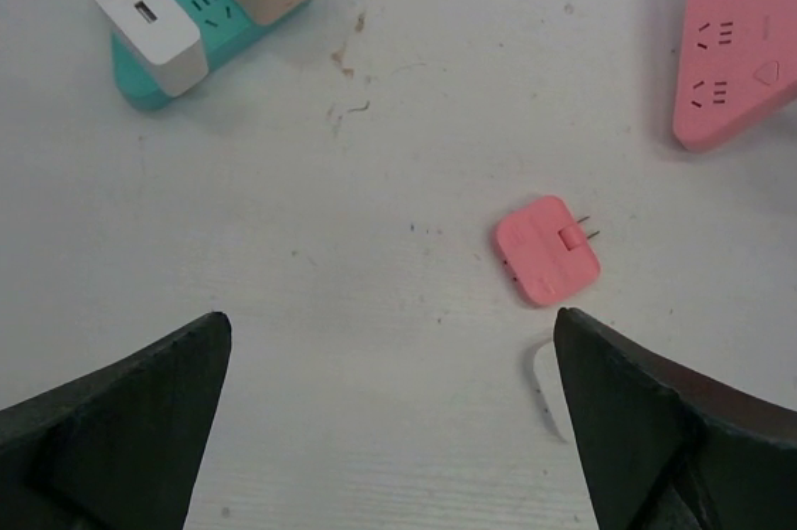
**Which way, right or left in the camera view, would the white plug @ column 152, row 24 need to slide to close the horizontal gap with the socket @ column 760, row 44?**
Right

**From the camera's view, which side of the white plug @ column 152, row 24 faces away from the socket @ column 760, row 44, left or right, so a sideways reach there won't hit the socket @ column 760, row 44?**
Left

